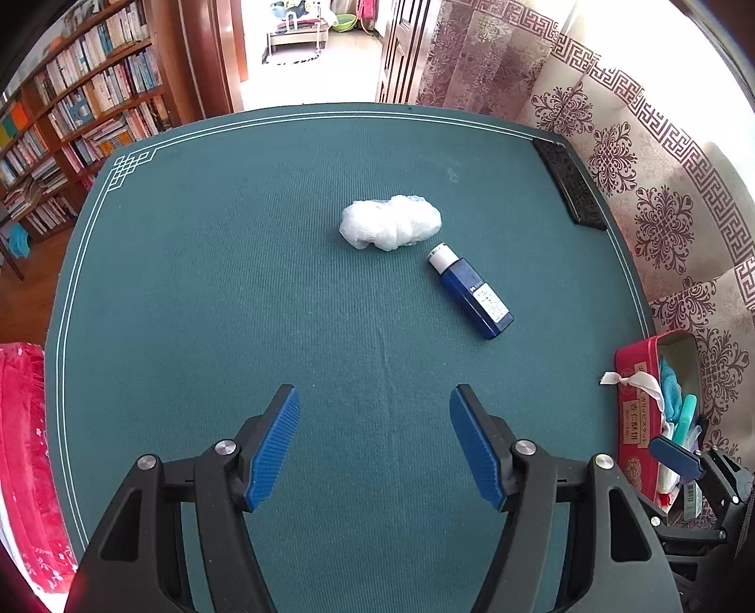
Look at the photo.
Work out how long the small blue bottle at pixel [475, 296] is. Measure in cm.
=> 8.7 cm
